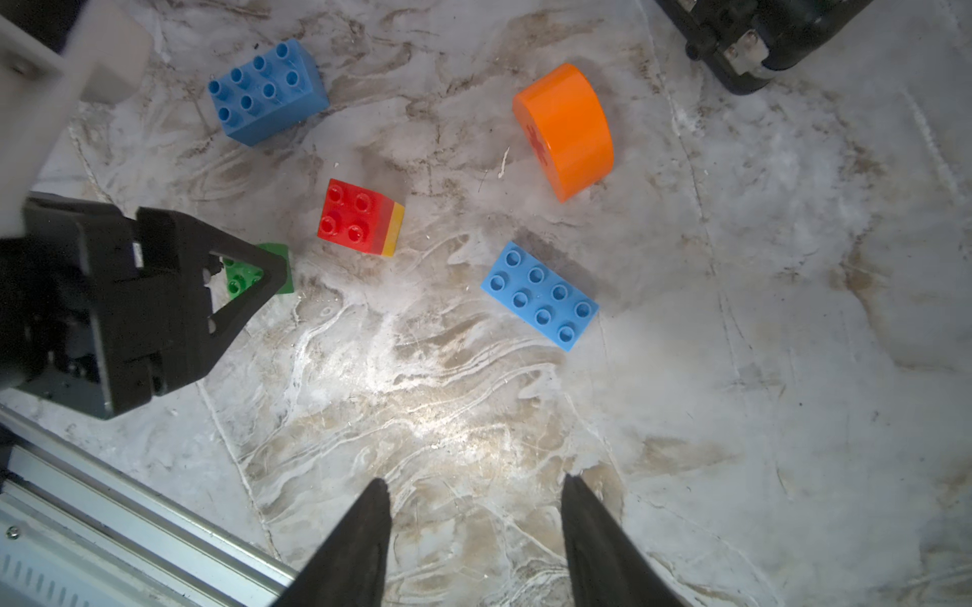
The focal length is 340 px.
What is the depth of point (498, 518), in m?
0.232
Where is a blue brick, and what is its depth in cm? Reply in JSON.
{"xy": [539, 294], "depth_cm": 19.9}
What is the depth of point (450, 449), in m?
0.232
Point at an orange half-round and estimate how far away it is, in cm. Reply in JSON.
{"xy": [565, 129], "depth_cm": 17.5}
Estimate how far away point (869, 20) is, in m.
0.188
